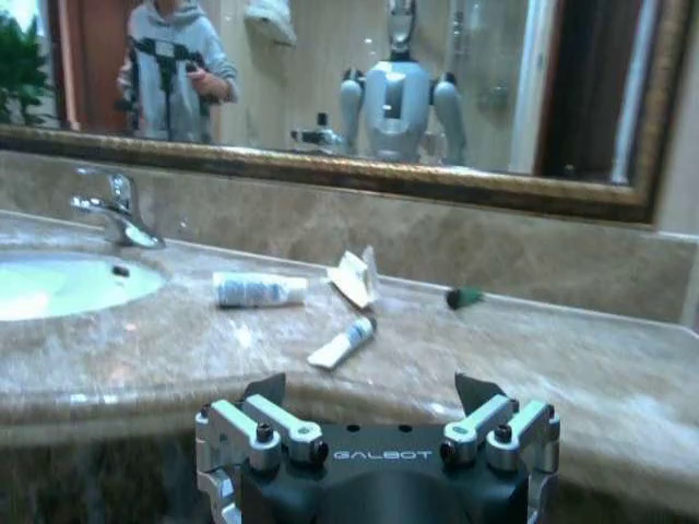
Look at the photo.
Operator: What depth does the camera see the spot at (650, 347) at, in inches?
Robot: about 21.5 in
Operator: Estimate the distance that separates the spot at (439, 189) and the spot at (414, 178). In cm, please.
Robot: about 5.1 cm
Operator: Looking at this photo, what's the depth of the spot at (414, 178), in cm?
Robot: about 69.7 cm
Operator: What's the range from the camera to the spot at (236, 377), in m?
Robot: about 0.388 m
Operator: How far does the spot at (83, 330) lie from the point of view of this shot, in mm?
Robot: about 448 mm
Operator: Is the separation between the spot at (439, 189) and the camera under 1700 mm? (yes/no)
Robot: yes
